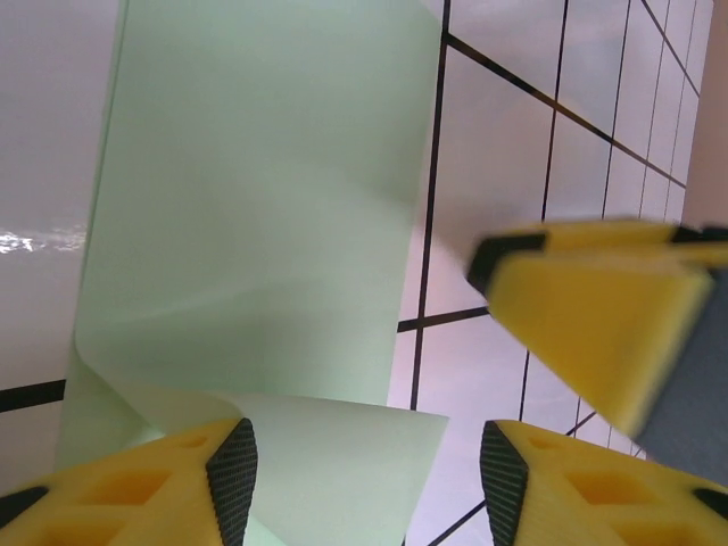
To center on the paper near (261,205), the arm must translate left.
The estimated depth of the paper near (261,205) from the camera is 4.3 inches.
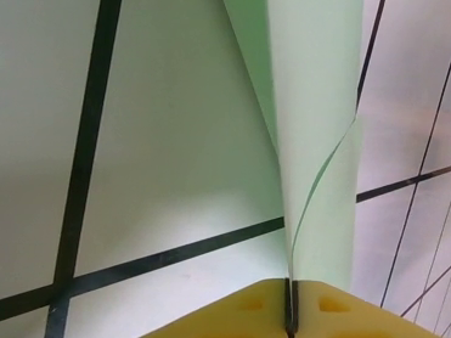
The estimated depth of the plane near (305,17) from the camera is 4.7 inches.
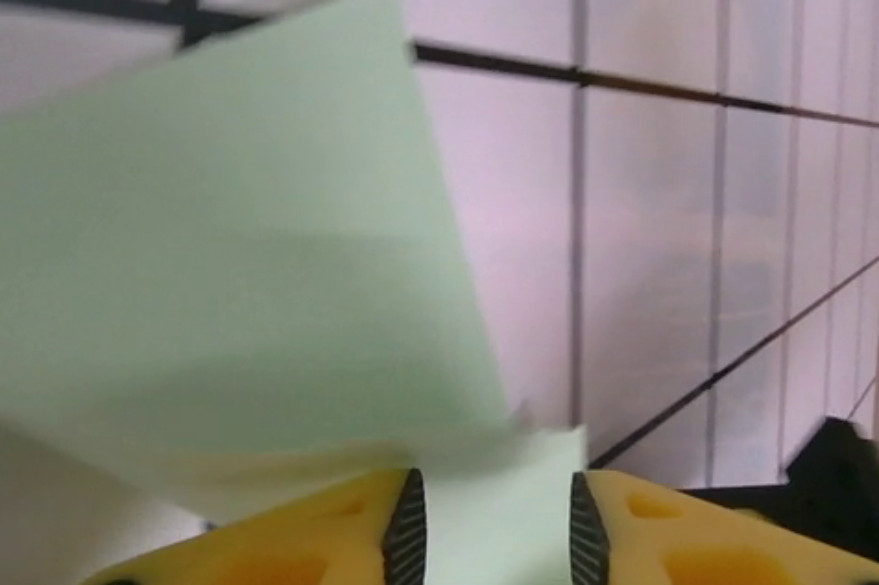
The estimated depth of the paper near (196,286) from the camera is 3.8 inches.
